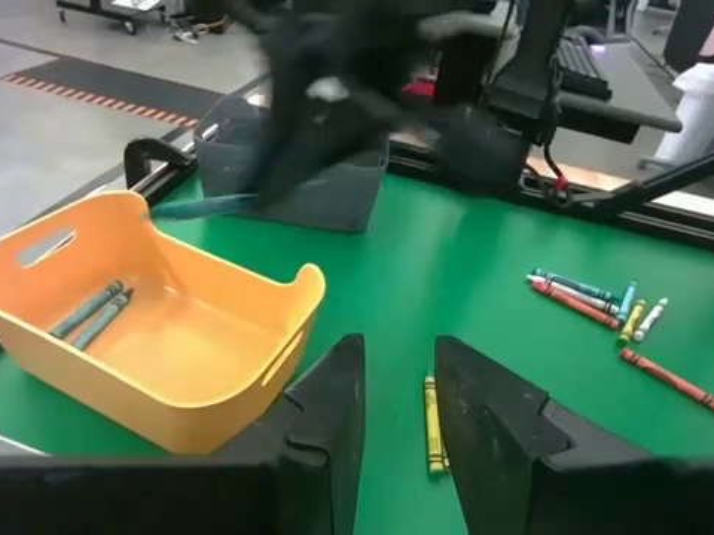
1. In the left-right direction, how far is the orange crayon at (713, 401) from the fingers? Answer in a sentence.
To line the gripper up with the orange crayon at (713, 401), it needs to move 28 cm right.
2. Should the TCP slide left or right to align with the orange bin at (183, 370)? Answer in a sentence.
Measured against the claw, the orange bin at (183, 370) lies left.
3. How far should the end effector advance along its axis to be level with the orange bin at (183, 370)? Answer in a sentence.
The forward offset of the orange bin at (183, 370) from the gripper's fingertips along the tool axis is 20 cm.
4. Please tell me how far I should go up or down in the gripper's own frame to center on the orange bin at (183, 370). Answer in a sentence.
The gripper's vertical error to the orange bin at (183, 370), expressed in its own frame, is 13 cm down.
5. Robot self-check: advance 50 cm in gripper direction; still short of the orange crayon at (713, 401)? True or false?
false
